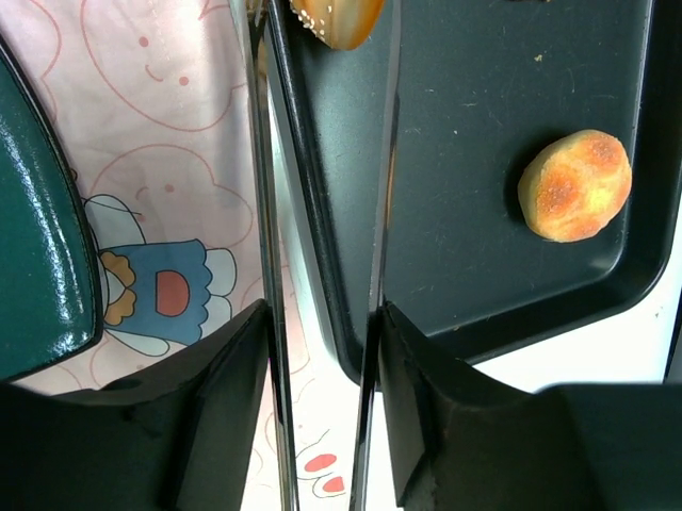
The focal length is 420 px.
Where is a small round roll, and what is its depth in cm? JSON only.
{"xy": [575, 184], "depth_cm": 22.5}
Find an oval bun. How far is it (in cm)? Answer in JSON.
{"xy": [339, 16], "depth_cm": 16.5}
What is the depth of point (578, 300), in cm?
29.4
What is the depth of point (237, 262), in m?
0.223
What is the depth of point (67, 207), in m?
0.172
